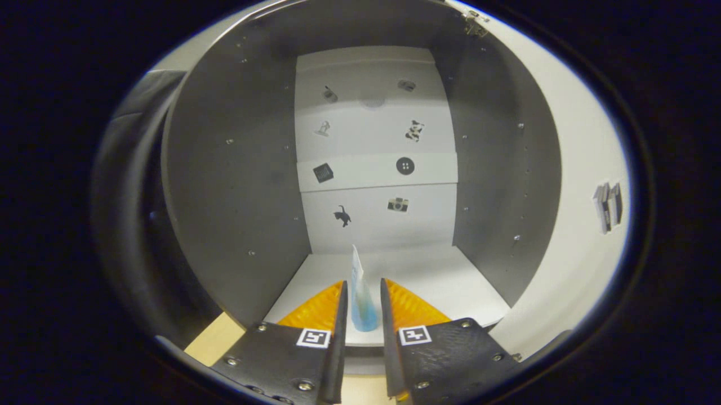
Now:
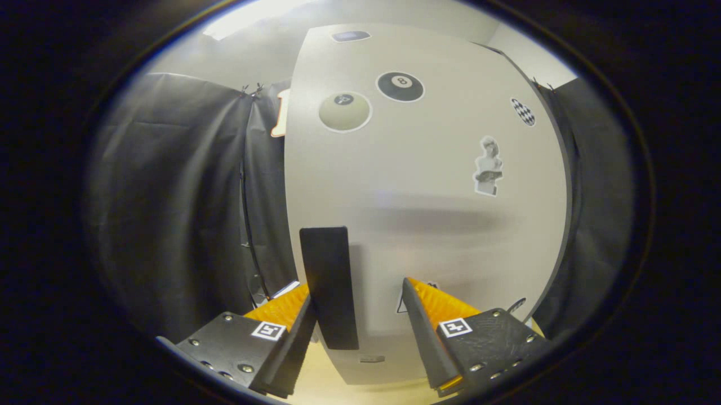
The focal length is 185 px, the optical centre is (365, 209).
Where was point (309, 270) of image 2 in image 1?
moved
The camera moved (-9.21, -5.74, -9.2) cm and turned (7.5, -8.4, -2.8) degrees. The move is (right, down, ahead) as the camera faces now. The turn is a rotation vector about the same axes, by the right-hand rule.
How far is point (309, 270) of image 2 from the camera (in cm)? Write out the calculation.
Match in image 1: it moved, so can't triangulate
Estimated depth ~ 11.2 cm
